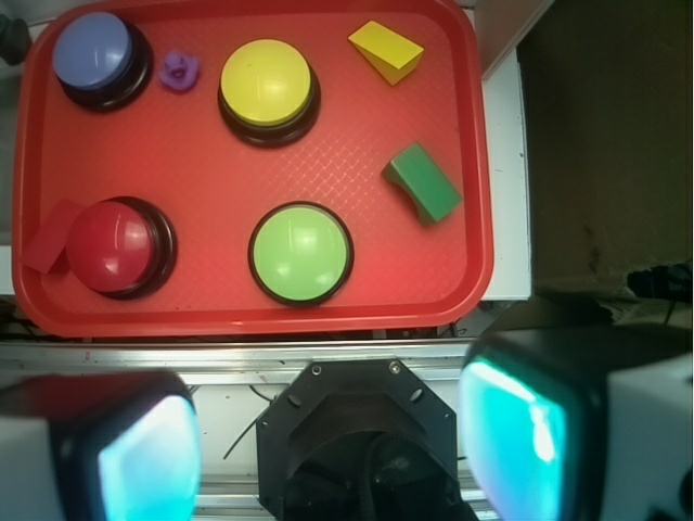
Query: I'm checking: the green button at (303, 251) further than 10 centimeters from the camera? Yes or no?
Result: yes
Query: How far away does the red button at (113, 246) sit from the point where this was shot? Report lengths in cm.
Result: About 28.1 centimeters from the camera.
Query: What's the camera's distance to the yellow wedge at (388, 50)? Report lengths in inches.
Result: The yellow wedge at (388, 50) sits about 12.5 inches away.
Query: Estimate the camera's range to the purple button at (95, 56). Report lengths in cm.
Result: I'd say 28.9 centimeters.
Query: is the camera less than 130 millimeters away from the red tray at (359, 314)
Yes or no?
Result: no
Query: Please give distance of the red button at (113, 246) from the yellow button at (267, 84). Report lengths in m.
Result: It's about 0.181 meters.
